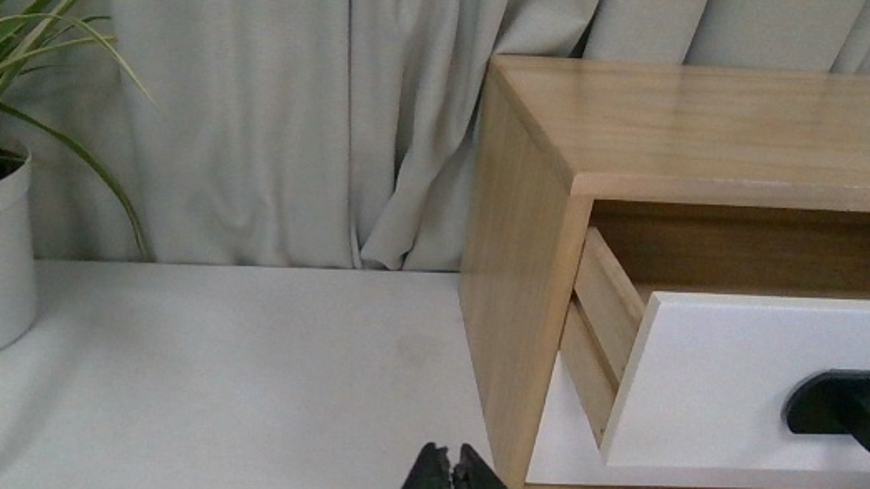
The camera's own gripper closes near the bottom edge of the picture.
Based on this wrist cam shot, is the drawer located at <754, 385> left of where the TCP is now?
no
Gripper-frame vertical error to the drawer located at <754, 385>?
0.067 m down
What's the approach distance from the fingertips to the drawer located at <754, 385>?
0.126 m
